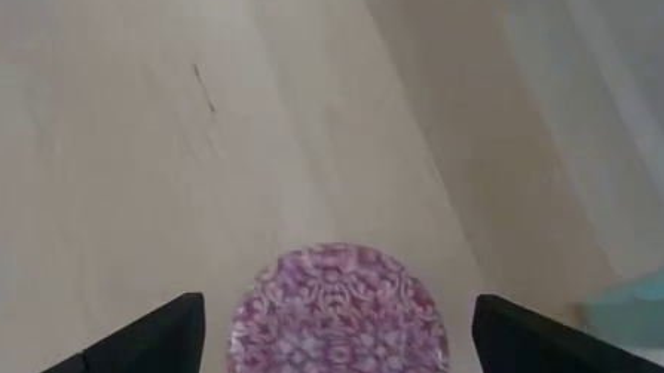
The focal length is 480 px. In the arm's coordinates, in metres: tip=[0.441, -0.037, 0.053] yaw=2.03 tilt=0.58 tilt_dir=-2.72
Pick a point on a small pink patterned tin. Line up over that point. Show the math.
Small pink patterned tin: at (336, 351)
Where the gripper would land: (334, 319)
Gap right in the picture ≈ 0.000 m
Gap up in the picture ≈ -0.009 m
Picture right, in the arm's axes = (cos(yaw), sin(yaw)) = (cos(2.03), sin(2.03)) = (-0.443, 0.896)
Picture up, in the arm's axes = (-sin(yaw), cos(yaw)) = (-0.896, -0.443)
Move = gap right * picture right + gap up * picture up = 0.000 * (-0.443, 0.896) + (-0.009) * (-0.896, -0.443) = (0.008, 0.004) m
Goal = tip + move = (0.441, -0.037) + (0.008, 0.004) = (0.449, -0.033) m
Length of the move = sqrt(0.008^2 + 0.004^2) = 0.009 m
Lined up to begin with (within 0.02 m)? 0.009 < 0.02, so yes
